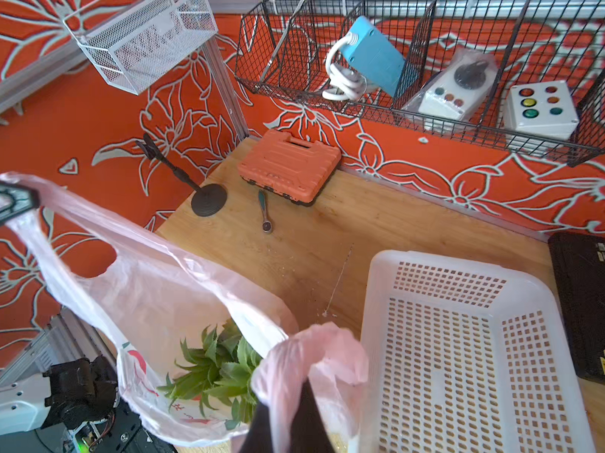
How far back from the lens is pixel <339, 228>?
0.66m

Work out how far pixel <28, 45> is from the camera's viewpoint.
0.44m

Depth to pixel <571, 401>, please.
0.36m

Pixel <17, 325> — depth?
0.60m

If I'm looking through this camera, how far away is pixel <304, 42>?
0.56m

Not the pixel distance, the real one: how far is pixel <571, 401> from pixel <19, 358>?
1.11m

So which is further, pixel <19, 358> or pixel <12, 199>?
pixel <19, 358>

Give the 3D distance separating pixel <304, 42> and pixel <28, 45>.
0.54m

